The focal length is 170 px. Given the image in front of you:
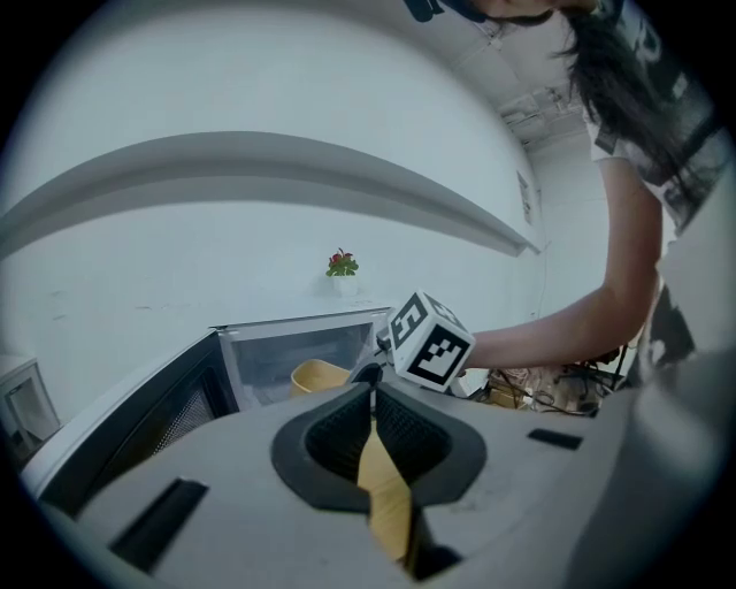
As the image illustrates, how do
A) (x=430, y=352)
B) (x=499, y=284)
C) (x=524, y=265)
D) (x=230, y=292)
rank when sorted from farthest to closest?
1. (x=524, y=265)
2. (x=499, y=284)
3. (x=230, y=292)
4. (x=430, y=352)

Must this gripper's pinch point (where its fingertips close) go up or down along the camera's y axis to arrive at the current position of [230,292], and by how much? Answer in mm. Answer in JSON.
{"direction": "up", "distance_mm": 56}

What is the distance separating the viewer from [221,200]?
1.437ft

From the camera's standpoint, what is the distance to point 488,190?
896 millimetres

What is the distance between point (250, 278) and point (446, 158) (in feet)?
3.360

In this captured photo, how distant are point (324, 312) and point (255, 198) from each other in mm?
500

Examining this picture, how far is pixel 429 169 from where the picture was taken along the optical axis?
2.091 feet

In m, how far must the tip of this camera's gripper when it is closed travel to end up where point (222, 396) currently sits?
0.269

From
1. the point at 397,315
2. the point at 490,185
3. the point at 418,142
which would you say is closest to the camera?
the point at 397,315

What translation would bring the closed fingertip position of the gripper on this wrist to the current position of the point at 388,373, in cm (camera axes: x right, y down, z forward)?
(1.5, 4.4, 9.1)

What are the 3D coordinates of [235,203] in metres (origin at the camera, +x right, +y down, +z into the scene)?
(-0.454, -0.307, 0.461)

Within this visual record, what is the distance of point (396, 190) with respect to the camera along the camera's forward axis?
0.746 m

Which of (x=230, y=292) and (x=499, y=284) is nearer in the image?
(x=230, y=292)

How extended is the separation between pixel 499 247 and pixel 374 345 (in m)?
1.521

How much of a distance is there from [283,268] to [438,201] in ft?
2.729

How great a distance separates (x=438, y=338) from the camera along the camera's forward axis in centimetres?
14.7

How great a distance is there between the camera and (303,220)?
0.574m

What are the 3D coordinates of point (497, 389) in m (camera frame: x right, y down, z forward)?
(1.106, 0.831, 1.191)

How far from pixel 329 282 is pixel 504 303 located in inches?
63.02

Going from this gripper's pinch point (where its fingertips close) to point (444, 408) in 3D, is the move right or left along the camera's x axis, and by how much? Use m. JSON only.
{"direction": "right", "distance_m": 0.026}

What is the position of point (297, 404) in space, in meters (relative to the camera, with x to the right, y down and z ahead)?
(-0.035, 0.054, 0.073)

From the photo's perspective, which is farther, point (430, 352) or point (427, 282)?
point (427, 282)

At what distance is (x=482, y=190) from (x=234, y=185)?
4.106 ft

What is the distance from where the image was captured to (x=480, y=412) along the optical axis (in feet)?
0.192

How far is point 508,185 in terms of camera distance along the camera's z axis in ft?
3.607

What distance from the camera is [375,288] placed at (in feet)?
2.407

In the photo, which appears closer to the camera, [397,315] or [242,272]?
[397,315]
